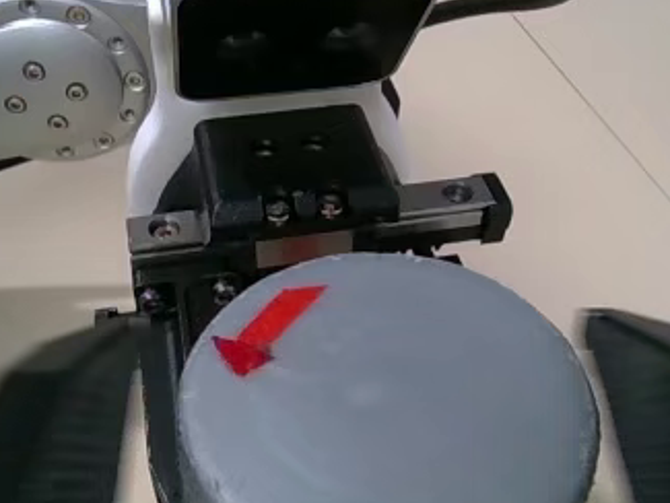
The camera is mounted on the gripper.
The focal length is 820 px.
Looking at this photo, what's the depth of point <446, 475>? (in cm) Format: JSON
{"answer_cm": 8.4}

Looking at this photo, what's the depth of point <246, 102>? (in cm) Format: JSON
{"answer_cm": 16.5}

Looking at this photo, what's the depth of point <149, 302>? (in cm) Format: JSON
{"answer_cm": 15.6}

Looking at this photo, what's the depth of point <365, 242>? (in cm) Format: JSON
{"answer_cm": 16.1}

